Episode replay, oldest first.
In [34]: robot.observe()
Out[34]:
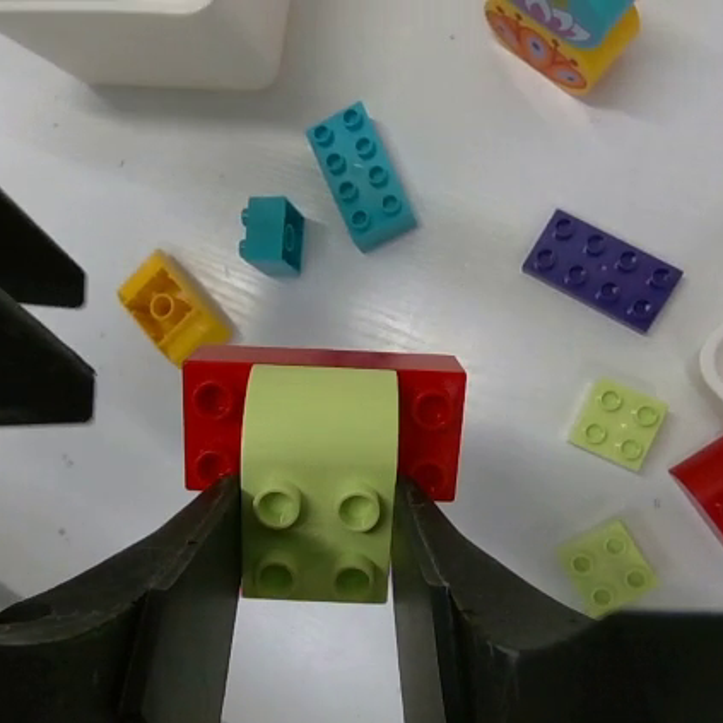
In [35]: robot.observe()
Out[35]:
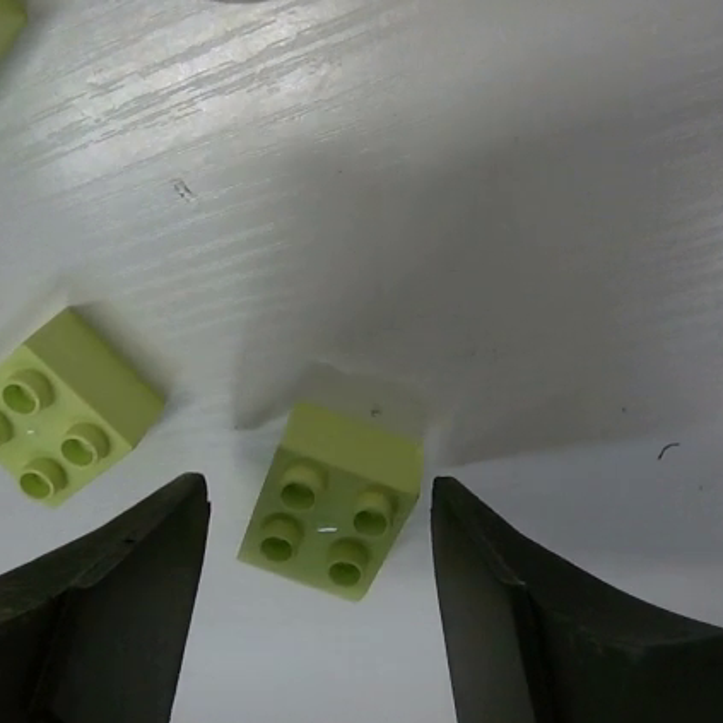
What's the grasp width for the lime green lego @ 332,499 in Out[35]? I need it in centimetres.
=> 3.1
